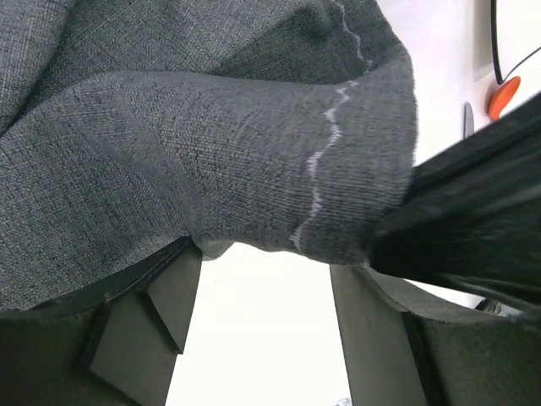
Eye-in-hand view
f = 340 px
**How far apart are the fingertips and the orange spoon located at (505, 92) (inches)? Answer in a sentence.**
The gap from the gripper tips to the orange spoon located at (505, 92) is around 13.9 inches.

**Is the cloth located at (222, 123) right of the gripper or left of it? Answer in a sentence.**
Relative to the gripper, the cloth located at (222, 123) is on the left.

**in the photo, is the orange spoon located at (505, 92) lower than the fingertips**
No.

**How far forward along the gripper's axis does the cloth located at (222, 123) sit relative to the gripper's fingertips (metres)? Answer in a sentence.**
Ignoring sideways offset, the cloth located at (222, 123) is ahead of the fingertips along the gripper's axis by 0.006 metres.

